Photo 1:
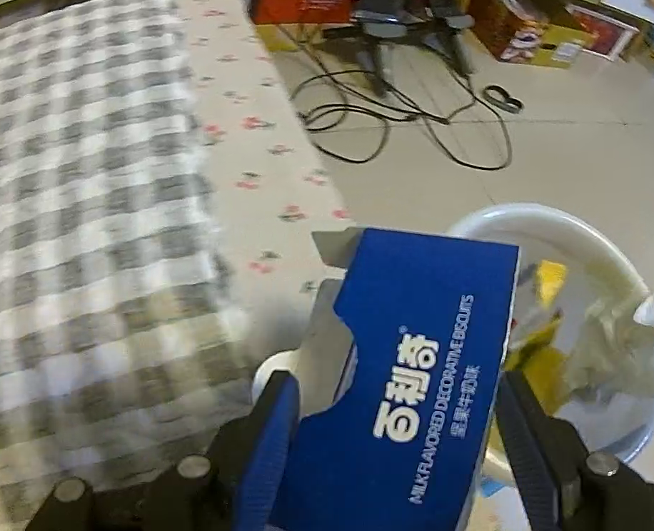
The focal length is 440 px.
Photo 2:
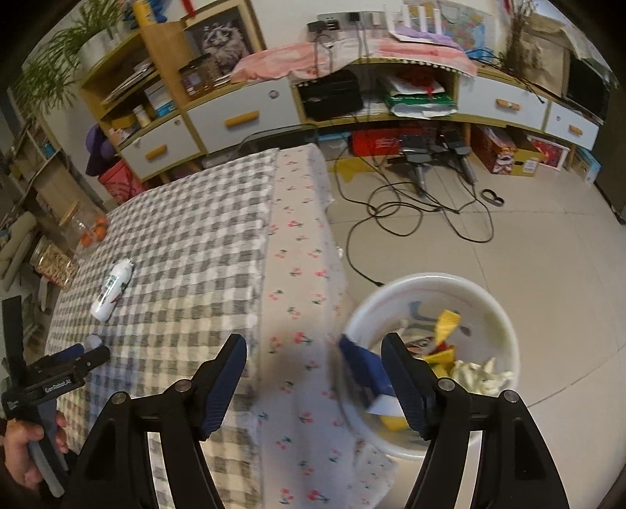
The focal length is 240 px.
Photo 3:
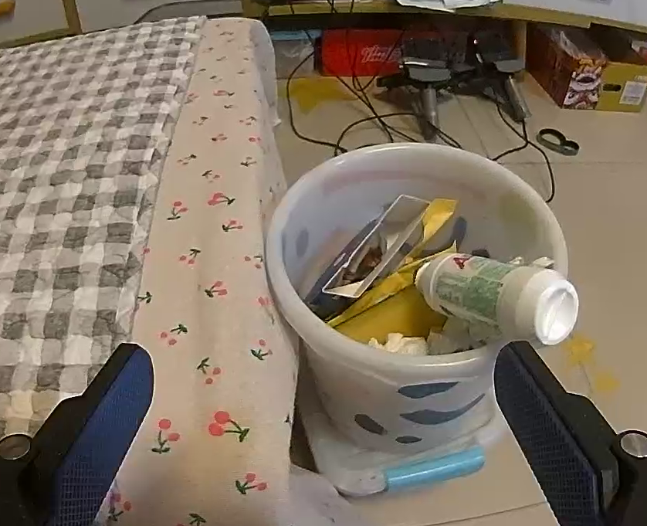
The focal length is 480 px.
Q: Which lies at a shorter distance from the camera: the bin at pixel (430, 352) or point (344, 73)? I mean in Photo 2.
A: bin at pixel (430, 352)
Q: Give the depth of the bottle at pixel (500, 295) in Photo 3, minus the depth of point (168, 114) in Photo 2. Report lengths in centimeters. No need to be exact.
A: -40
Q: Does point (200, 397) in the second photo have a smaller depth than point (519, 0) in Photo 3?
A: Yes
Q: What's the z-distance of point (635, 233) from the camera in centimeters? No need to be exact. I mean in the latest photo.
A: 70
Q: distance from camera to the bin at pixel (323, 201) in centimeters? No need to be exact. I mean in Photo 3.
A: 34
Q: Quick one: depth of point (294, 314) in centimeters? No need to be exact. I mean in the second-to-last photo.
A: 24
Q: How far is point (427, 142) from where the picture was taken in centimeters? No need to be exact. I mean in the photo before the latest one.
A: 66
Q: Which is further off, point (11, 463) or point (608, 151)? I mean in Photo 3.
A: point (608, 151)
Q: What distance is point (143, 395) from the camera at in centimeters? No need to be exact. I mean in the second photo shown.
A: 21
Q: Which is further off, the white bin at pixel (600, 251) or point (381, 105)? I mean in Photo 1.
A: point (381, 105)
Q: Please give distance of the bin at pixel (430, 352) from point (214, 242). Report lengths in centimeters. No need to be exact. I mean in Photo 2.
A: 30
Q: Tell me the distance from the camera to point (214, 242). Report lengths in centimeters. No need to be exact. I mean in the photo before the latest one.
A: 31
